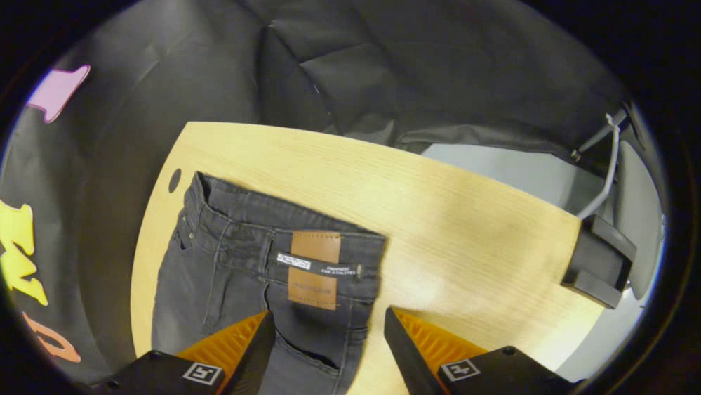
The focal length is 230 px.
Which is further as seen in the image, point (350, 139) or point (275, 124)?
point (275, 124)

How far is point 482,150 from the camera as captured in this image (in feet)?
2.751

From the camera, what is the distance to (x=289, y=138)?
0.243 m

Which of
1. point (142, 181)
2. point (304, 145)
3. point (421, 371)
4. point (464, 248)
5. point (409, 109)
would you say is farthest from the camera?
point (409, 109)

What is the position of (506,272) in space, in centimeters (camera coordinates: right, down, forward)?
(11.9, 5.7, 13.0)

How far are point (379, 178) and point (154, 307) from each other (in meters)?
0.493

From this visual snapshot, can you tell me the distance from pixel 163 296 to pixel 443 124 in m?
1.084

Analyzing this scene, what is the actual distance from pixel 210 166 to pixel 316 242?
0.788ft

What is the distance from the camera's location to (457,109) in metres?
0.743

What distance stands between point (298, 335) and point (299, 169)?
0.184 meters

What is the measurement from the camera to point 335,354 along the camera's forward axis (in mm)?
148

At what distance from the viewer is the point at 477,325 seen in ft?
0.404

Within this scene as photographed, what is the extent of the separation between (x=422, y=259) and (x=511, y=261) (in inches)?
2.91

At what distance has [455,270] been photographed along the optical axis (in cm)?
14.5

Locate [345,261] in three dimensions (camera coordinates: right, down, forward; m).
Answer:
(-0.003, 0.058, 0.172)

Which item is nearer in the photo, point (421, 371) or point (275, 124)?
point (421, 371)

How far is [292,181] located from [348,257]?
10.4 centimetres

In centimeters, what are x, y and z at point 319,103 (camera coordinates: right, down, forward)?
(-11.4, -43.7, 83.7)

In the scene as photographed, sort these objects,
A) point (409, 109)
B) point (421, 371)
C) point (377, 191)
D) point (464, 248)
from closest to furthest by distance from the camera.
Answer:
point (421, 371)
point (464, 248)
point (377, 191)
point (409, 109)

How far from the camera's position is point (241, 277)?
0.202m

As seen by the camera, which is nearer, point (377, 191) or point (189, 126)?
point (377, 191)

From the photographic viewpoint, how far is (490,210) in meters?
0.149

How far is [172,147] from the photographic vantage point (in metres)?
0.424
